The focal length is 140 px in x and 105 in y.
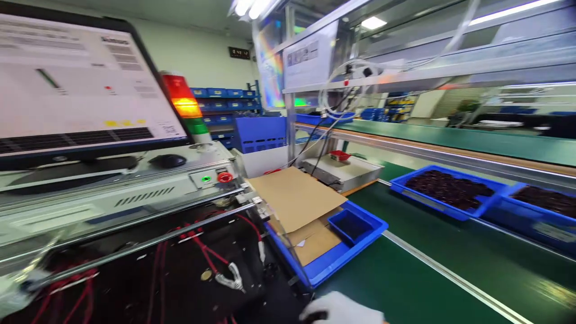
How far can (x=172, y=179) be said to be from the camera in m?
0.346

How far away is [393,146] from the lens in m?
0.471

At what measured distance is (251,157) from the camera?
3.026ft

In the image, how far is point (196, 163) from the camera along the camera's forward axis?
0.401 m

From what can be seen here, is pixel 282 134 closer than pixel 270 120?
No

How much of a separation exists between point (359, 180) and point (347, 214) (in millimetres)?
358

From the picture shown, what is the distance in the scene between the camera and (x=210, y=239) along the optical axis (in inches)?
22.94

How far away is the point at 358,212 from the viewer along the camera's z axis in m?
0.578

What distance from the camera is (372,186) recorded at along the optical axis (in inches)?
39.87

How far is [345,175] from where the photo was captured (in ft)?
2.805

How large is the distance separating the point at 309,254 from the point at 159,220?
2.300 ft

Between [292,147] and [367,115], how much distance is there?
20.857 ft

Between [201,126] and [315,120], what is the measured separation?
1.790ft

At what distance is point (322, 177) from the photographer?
0.969 metres

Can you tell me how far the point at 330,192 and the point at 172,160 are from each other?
64.1cm

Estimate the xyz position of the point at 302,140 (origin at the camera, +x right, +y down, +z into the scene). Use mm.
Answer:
(99, -278, 1212)

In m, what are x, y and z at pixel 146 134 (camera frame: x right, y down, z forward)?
(-0.375, -0.105, 0.367)

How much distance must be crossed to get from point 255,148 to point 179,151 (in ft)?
1.497

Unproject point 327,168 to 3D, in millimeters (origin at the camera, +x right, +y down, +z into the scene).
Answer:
(250, 27, 951)

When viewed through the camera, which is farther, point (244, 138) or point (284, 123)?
point (284, 123)
